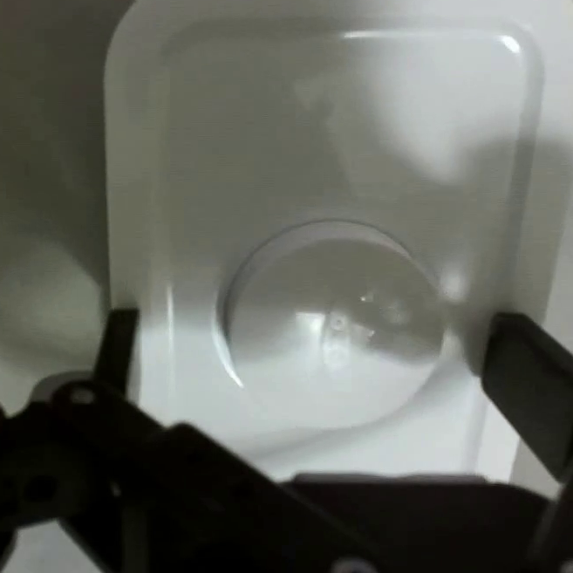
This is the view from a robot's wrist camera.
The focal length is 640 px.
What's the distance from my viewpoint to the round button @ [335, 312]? The depth at the round button @ [335, 312] is 15.5 cm.
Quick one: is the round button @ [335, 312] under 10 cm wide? Yes
